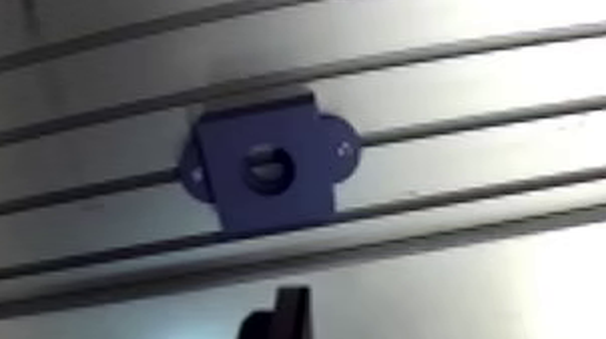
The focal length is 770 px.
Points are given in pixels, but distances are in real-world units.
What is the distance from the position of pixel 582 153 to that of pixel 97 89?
1.068ft

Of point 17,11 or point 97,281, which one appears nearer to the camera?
point 17,11

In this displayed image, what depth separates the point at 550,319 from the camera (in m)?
0.527

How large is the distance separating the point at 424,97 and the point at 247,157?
0.119 metres

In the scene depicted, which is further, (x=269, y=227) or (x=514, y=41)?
(x=269, y=227)

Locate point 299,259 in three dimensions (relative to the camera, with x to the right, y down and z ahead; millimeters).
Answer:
(-2, 62, 529)

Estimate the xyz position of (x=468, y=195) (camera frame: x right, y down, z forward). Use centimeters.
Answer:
(11.2, 1.7, 51.3)

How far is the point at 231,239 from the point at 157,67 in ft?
0.423

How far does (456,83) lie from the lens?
48.4cm

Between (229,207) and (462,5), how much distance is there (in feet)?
0.639

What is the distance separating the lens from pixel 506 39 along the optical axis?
47.8 cm

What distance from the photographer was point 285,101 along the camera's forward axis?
485mm

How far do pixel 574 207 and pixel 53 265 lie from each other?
1.236ft

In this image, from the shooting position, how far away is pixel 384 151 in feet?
1.644

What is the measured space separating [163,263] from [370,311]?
0.149 metres

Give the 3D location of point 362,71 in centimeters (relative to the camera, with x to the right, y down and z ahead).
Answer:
(3.7, -6.2, 48.6)

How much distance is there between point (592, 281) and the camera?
515mm

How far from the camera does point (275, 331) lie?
0.142m

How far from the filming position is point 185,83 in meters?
0.491

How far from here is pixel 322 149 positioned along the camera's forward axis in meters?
0.479

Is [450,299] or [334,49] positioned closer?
[334,49]
